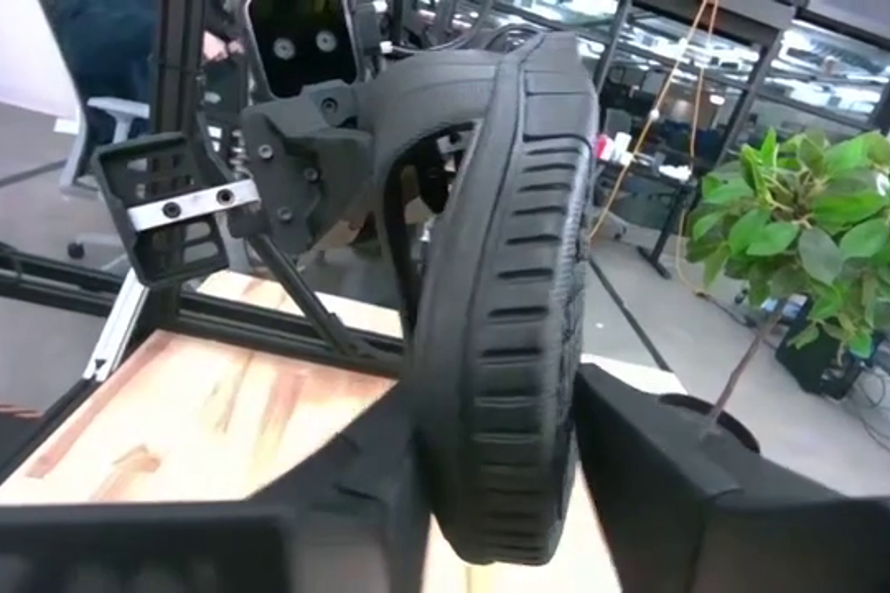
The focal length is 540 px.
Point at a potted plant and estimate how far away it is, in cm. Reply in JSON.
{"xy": [834, 223], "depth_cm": 40.9}
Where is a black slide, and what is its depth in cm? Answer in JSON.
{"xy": [500, 318], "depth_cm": 7.9}
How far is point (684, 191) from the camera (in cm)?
450.1
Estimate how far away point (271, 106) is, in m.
0.19
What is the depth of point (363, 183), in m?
0.16
